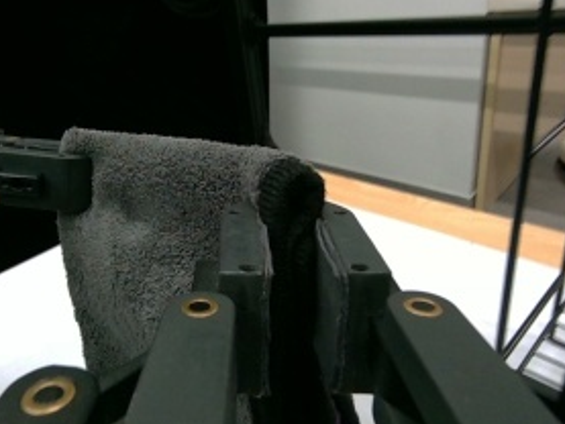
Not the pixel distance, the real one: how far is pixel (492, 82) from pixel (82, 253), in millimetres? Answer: 1438
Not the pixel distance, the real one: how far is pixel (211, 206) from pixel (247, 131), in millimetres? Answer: 1673
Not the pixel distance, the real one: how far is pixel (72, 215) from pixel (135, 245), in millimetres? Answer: 43
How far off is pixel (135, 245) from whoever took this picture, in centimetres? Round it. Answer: 16
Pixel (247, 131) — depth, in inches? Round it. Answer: 69
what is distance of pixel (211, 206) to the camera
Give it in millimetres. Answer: 125
